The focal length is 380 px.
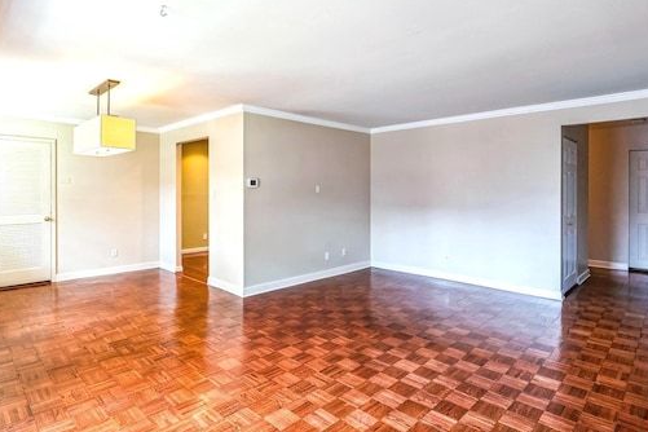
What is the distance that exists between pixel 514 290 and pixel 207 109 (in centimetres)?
467

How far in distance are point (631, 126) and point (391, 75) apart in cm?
516

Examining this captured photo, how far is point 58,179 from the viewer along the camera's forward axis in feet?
17.4

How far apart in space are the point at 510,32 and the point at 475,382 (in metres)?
2.42

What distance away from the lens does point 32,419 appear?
217cm

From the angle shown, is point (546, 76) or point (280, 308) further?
point (280, 308)

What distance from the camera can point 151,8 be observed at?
2124mm

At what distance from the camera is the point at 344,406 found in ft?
7.89

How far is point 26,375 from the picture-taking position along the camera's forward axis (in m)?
2.68

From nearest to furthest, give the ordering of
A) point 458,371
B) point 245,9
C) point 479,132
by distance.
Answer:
1. point 245,9
2. point 458,371
3. point 479,132

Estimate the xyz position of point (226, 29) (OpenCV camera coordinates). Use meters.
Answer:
(-0.64, -1.24, 2.42)

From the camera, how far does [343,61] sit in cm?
313

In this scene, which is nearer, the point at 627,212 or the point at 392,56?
the point at 392,56

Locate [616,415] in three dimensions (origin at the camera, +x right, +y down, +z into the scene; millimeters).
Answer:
(1702, 1163, 2381)

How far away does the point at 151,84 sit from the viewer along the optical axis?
367cm

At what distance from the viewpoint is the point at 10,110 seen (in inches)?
186

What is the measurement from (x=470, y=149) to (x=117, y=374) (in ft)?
16.3

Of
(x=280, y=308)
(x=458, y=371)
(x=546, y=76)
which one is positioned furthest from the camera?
(x=280, y=308)

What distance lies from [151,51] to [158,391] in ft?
8.00

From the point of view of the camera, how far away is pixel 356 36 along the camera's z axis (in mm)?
2636

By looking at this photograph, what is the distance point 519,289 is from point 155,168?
5843mm

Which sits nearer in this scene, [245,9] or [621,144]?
[245,9]

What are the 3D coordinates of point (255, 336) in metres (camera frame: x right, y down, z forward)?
(-0.63, 1.10, 3.50)
